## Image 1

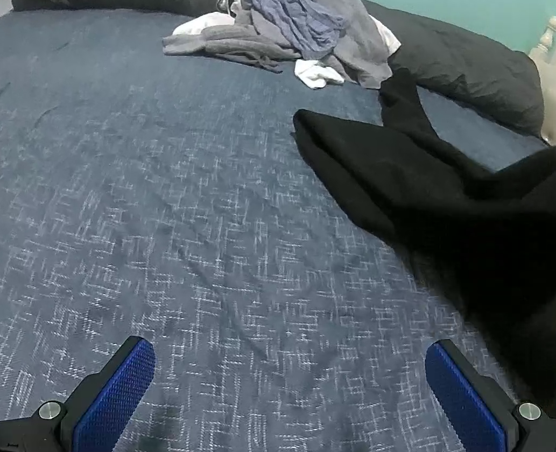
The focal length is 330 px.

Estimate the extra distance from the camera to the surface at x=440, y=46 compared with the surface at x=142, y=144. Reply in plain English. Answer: It's 53.6 cm farther away.
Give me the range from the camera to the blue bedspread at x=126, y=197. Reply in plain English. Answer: Maybe 24.3 cm.
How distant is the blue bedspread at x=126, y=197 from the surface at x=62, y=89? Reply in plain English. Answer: Best guess: 24.6 cm.
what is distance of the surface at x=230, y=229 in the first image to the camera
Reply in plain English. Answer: Roughly 25.6 cm from the viewpoint.
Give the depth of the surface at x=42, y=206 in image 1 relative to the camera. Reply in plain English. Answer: It's 20.9 cm away.
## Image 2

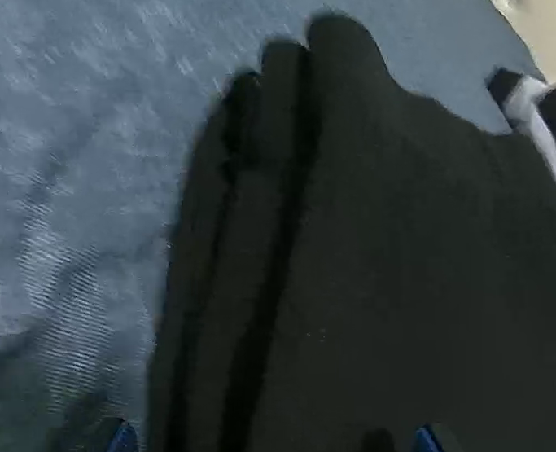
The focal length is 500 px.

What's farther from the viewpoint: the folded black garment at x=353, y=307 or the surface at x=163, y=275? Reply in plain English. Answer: Farther: the surface at x=163, y=275
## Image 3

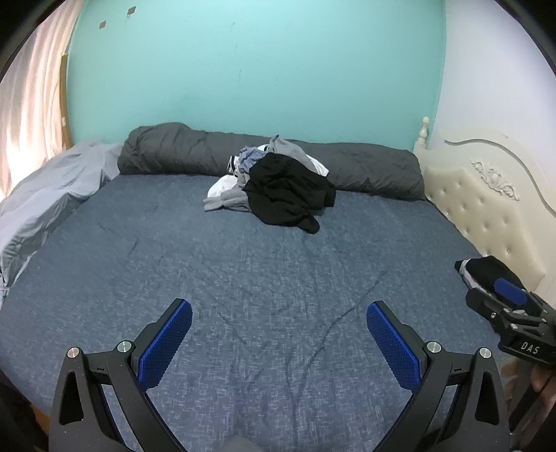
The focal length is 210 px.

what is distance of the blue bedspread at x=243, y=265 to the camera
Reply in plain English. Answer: It's 58.7 cm away.
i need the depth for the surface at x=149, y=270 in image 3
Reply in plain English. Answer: 49.7 cm, roughly.
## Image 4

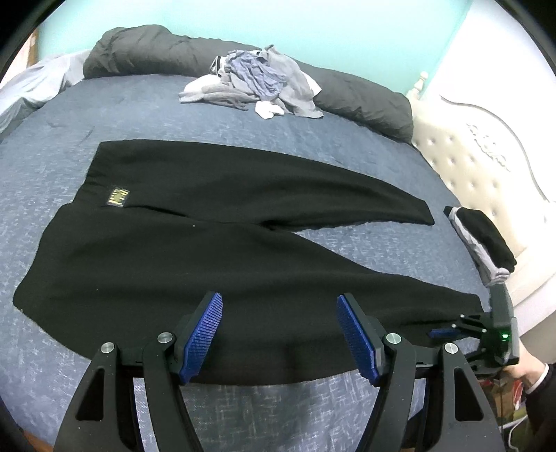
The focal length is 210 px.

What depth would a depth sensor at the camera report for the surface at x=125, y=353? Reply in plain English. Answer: About 6.0 cm from the camera.
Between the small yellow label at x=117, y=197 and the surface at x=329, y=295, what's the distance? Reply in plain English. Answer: 32.8 cm or so.
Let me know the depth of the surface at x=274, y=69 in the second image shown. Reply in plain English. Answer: 17.2 cm, roughly.
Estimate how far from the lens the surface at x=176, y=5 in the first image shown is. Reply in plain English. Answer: The surface at x=176, y=5 in the first image shown sits about 67.9 cm away.
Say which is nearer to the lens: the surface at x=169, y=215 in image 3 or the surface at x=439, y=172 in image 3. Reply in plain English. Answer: The surface at x=169, y=215 in image 3 is in front.
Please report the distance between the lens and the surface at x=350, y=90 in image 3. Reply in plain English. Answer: Roughly 106.6 cm from the viewpoint.
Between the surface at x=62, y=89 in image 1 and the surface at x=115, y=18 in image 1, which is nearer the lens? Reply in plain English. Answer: It looks like the surface at x=62, y=89 in image 1 is nearer.
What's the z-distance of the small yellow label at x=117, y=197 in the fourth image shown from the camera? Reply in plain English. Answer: Close to 23.3 cm.
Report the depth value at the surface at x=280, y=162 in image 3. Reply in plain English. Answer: I'd estimate 87.8 cm.
